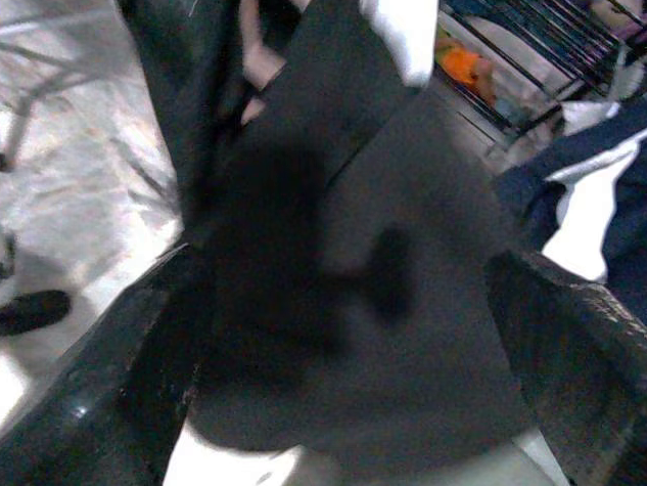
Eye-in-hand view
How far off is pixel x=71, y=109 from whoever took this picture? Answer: 0.900 m
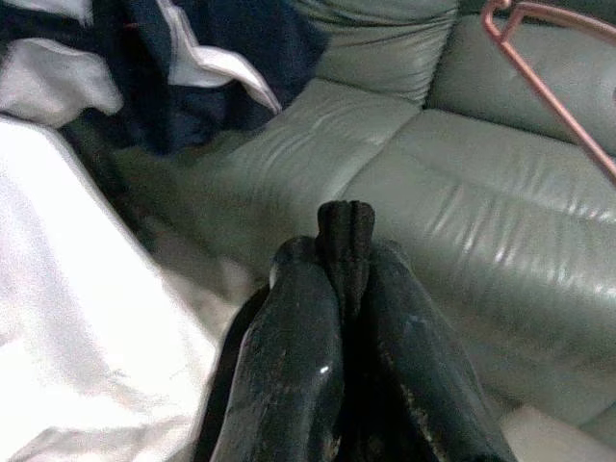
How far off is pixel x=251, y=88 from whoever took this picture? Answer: 0.533 m
